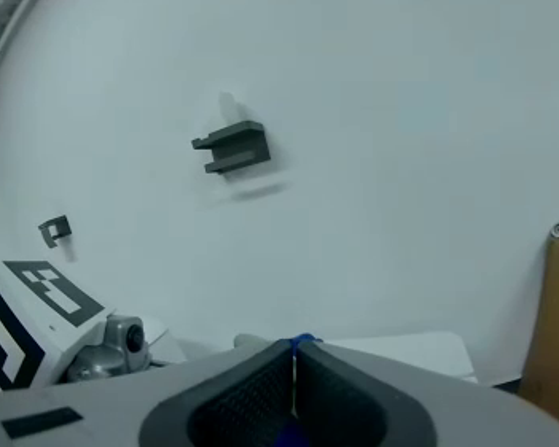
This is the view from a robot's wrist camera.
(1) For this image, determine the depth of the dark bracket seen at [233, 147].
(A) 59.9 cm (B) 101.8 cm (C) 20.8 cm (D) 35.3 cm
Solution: (A)
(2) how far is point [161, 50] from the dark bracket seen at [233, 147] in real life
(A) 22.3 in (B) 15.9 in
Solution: (B)
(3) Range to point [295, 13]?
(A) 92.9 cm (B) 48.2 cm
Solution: (B)
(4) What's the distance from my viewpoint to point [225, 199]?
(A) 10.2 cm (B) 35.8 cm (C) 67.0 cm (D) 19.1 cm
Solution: (C)
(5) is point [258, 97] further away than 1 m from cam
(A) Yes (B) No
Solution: (B)
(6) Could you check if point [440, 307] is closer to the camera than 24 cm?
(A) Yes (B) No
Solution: (B)
